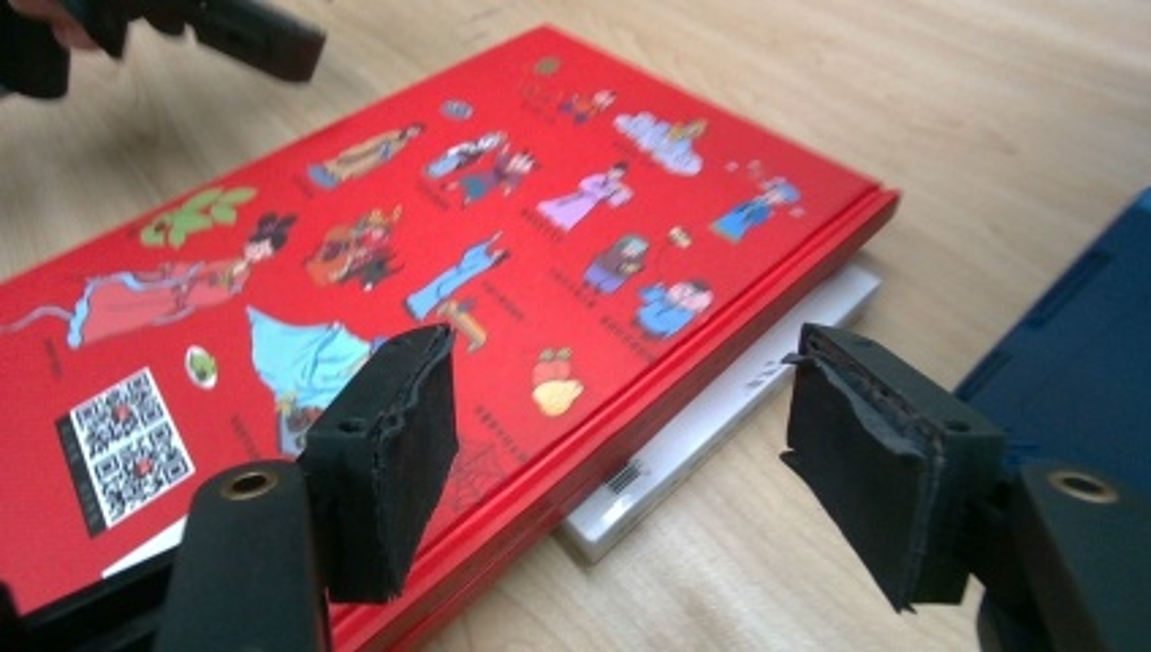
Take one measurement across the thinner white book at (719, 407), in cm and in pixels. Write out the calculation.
Real span: about 1.4 cm
Endpoints: (703, 390), (737, 426)
Span in pixels = sqrt((737 - 703)^2 + (426 - 390)^2) = 50 px
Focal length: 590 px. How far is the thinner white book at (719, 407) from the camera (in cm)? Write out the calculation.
Depth = focal length * real span / span in pixels = 590 * 1.4 / 50 = 16.5 cm
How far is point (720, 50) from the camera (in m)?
0.31
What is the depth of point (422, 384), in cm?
8.1
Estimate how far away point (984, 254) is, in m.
0.22
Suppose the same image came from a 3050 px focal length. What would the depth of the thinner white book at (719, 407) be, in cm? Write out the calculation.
Depth = focal length * real span / span in pixels = 3050 * 1.4 / 50 = 85.4 cm
